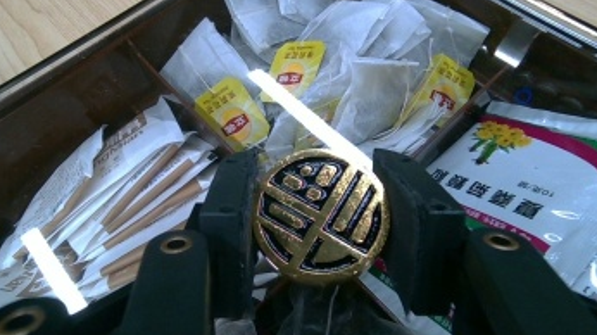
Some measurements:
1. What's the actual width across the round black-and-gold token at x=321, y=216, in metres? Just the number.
0.031
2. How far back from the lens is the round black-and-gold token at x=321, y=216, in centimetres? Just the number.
8.7
